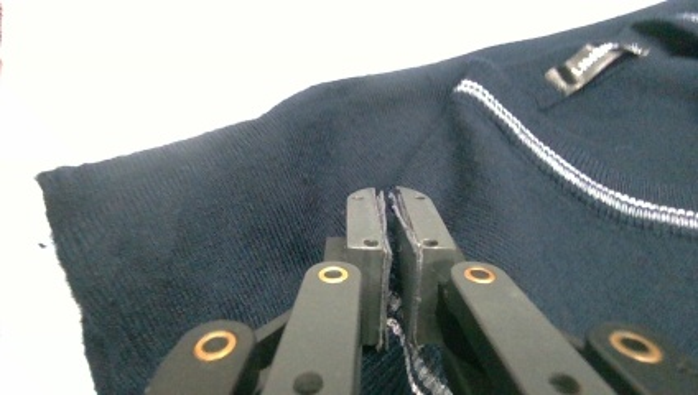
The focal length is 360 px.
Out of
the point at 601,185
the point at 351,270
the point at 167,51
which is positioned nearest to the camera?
the point at 351,270

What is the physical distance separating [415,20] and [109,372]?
0.222 m

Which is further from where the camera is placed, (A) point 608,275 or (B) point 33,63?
(B) point 33,63

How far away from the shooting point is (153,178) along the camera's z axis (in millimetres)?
99

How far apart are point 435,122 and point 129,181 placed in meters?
0.119

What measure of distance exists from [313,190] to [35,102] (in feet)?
0.414

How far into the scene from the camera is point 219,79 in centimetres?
16.7

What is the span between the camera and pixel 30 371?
0.099m

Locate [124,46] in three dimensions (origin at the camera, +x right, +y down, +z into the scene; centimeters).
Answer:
(-10.8, -7.2, 16.9)

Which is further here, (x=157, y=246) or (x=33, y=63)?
(x=33, y=63)

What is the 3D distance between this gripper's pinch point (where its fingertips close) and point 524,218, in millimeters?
51

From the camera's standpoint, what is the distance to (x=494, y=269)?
70 mm

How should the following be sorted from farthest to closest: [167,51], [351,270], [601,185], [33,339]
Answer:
[167,51]
[601,185]
[33,339]
[351,270]

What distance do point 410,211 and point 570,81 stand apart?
0.481 ft

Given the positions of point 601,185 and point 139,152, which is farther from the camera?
point 601,185

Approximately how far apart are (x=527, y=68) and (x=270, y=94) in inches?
5.17

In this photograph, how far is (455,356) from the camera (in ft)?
0.235

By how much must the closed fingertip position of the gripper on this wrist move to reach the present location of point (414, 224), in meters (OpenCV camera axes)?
(0.006, -0.001, -0.028)

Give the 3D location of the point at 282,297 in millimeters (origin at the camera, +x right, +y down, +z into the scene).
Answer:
(-18, 26, 94)

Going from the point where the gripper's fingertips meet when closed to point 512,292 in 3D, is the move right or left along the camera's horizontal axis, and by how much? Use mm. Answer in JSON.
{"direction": "right", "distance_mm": 20}

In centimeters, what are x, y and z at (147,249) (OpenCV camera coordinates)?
(-5.1, 1.3, 9.0)

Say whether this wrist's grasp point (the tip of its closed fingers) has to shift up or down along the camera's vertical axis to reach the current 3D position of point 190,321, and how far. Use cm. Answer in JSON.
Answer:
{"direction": "down", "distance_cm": 2.3}

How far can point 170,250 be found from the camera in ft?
0.299

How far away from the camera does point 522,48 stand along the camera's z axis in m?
0.194

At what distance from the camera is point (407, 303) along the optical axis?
0.278 ft

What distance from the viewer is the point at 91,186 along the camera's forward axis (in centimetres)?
9.3

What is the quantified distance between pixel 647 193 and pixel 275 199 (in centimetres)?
14.8
